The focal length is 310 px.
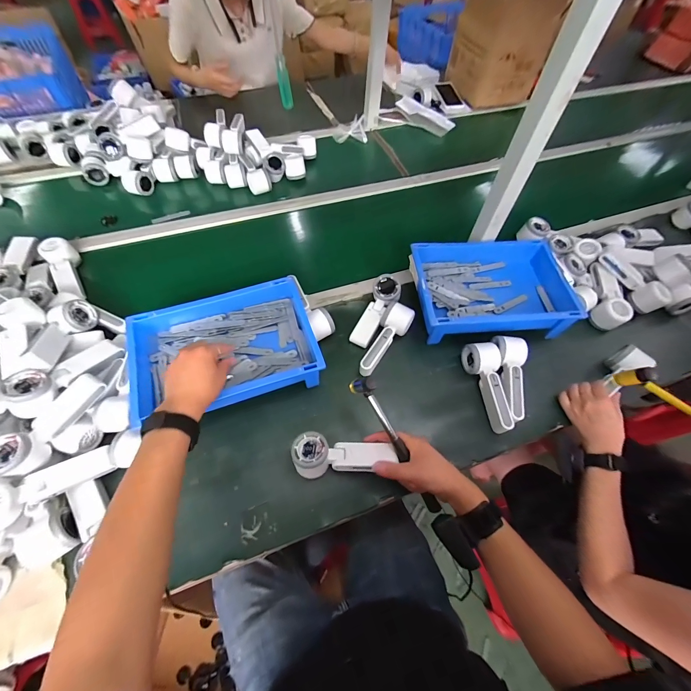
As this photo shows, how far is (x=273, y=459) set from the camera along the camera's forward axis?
21.45 inches

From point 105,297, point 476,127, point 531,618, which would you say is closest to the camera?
point 531,618

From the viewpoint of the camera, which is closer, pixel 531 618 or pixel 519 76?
pixel 531 618

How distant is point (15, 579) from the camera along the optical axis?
1.446 feet

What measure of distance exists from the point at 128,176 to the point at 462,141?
156.8 cm

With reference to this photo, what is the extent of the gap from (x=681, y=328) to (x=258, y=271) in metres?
1.19

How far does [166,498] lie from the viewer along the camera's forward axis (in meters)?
0.34

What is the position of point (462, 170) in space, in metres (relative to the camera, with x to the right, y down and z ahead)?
(0.332, -0.497, 0.886)

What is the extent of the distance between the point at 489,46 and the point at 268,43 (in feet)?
2.90

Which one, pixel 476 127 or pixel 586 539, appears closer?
pixel 586 539

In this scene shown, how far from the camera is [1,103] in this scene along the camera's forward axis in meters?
1.12

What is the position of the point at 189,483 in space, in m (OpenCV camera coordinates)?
(-0.249, 0.220, 0.499)

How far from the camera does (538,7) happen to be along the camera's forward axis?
1080 mm

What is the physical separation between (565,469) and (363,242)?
2.904ft

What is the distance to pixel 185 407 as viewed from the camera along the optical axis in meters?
0.41

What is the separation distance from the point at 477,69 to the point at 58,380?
1781mm

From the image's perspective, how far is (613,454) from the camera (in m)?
0.51

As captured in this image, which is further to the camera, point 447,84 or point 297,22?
point 447,84

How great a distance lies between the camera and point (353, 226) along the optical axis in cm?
110.4

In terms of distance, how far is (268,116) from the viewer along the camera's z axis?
1.43m

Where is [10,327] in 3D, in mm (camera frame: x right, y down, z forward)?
(-559, -30, 521)

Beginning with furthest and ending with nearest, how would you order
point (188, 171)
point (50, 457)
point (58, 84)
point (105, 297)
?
point (58, 84) → point (188, 171) → point (105, 297) → point (50, 457)

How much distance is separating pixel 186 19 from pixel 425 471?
1.69 metres
